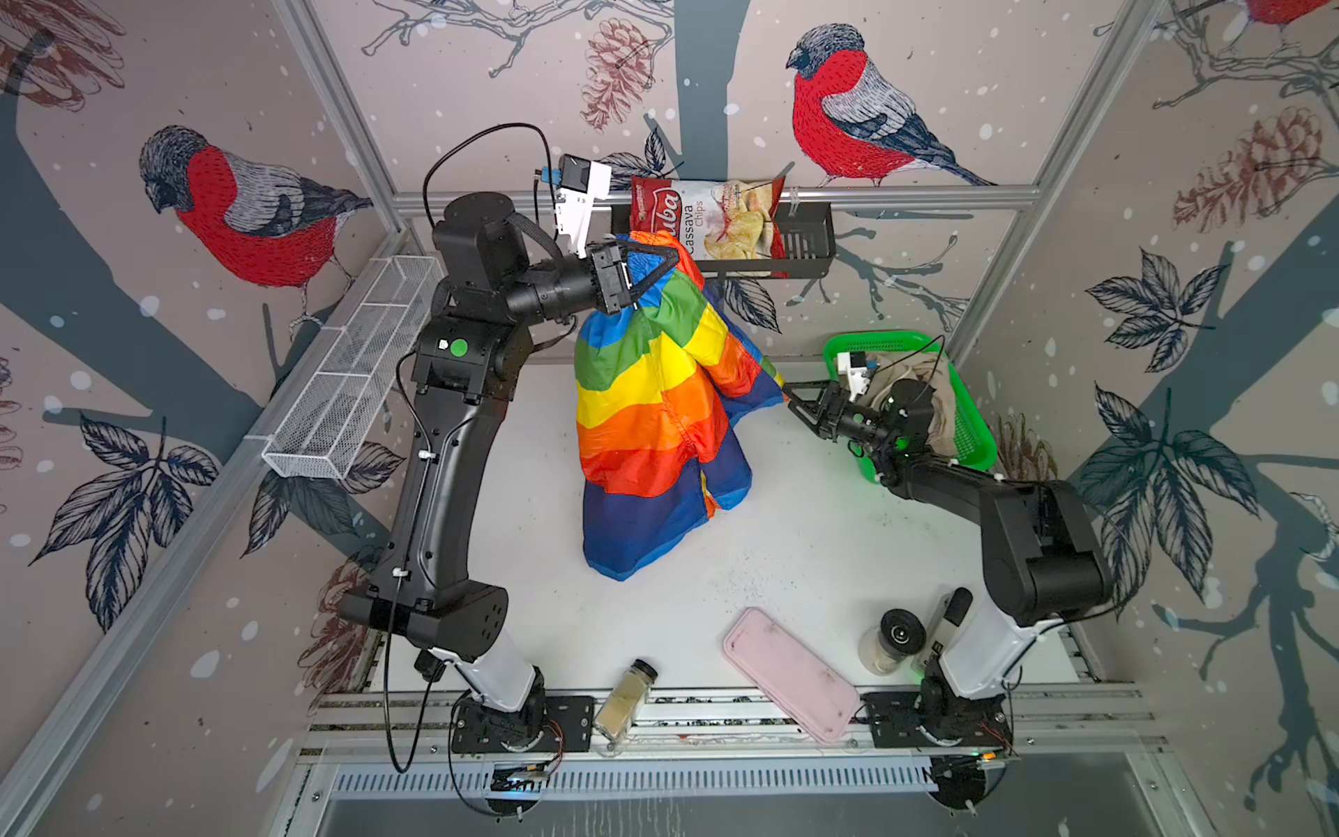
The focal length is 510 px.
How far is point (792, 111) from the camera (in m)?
0.89
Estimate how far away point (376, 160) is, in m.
0.90
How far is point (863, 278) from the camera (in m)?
1.13
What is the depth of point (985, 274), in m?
1.11
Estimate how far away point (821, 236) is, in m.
0.96
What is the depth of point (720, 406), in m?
0.72
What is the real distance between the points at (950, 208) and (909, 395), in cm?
50.6
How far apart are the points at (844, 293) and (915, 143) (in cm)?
33.6
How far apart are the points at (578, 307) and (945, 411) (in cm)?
80.4
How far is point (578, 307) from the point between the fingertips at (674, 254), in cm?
12.3
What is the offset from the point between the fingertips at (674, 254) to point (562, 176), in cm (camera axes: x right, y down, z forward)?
-10.4, -5.4, -7.2
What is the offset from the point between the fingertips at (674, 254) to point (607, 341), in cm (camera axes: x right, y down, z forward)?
-8.3, 8.6, 6.9
